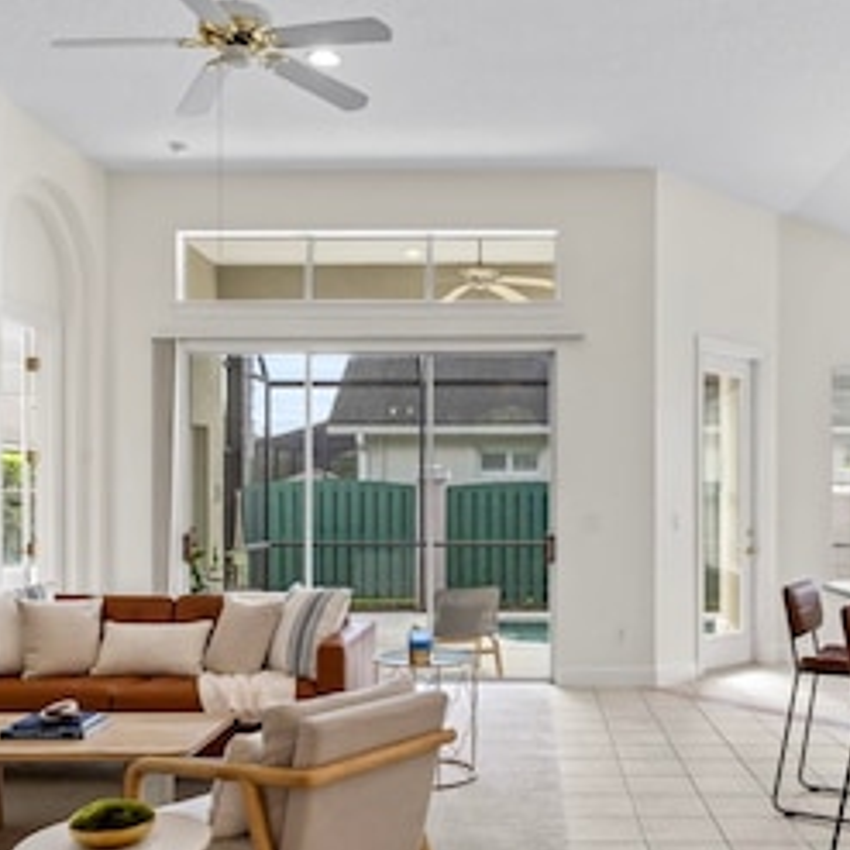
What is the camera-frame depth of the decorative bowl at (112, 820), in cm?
227.2
